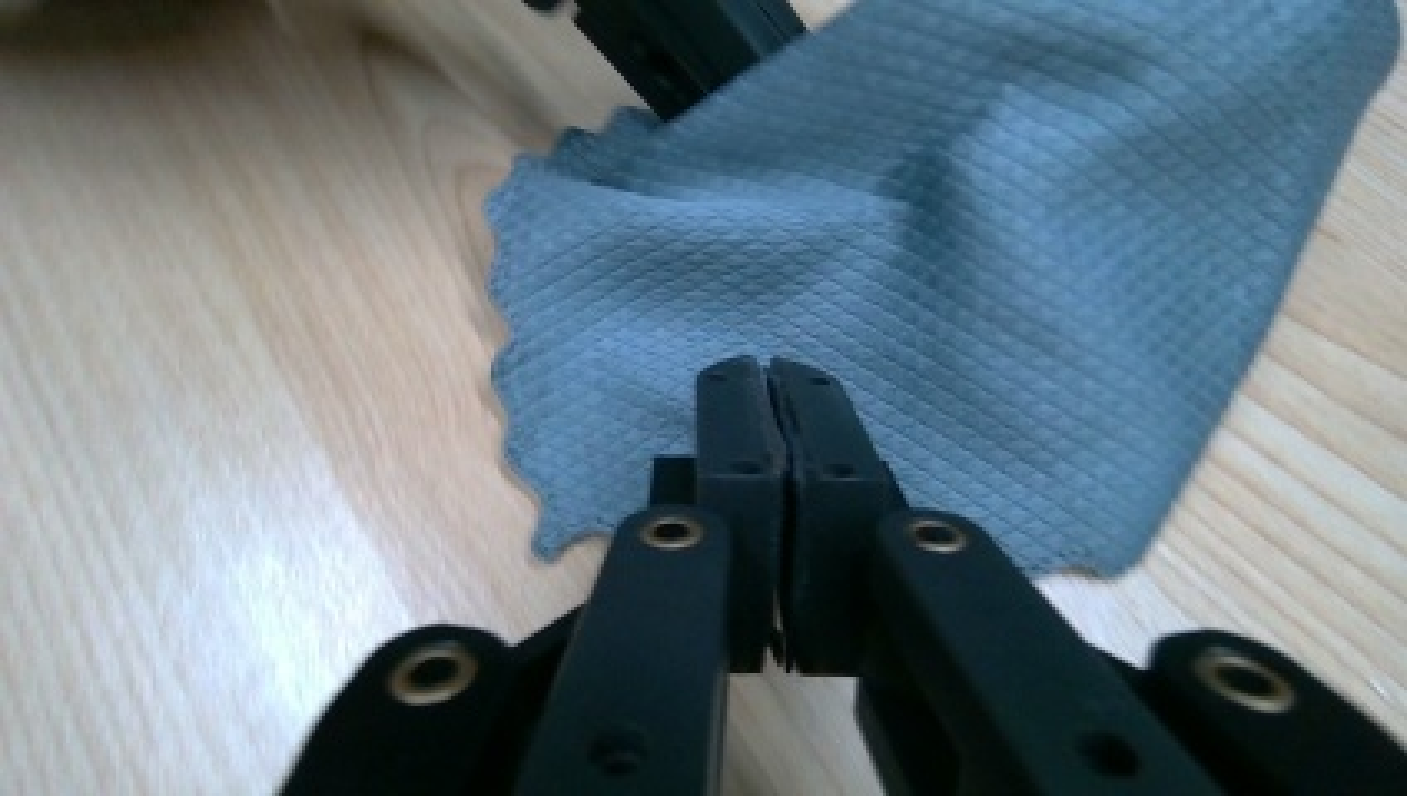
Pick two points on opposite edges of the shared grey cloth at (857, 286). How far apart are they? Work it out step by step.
Real size ~ 13.8 cm
Opposite edges: (492, 286), (1282, 286)
Size in the image = 1282 - 492 = 790 px
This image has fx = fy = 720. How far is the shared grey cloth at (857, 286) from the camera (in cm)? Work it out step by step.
Distance from the camera = focal length * real size / size in the image = 720 * 13.8 / 790 = 12.6 cm
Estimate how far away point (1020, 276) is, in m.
0.117
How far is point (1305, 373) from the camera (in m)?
0.126
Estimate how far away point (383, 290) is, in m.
0.126
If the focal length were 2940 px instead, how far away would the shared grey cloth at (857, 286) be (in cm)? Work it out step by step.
Distance from the camera = focal length * real size / size in the image = 2940 * 13.8 / 790 = 51.4 cm
